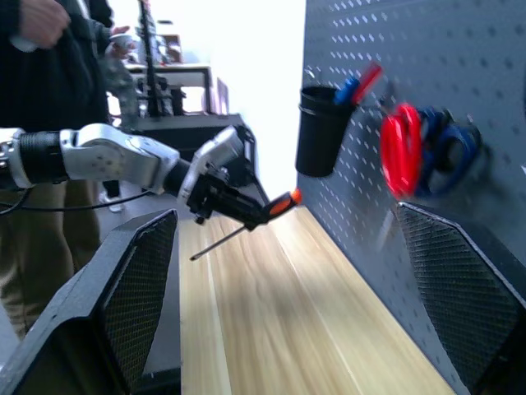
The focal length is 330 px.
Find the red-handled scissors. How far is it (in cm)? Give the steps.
Position in the image: (400, 139)
Endpoints: (400, 105), (402, 197)
Span in the image = √((402 − 400)² + (197 − 105)²) = 92 px
Physical span ≈ 8.8 cm
Depth = focal length × physical span ÷ span in the image = 330 × 8.8 ÷ 92 = 31.6 cm
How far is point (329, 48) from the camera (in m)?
0.546
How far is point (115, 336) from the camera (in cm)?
6.2
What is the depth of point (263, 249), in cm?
59.3
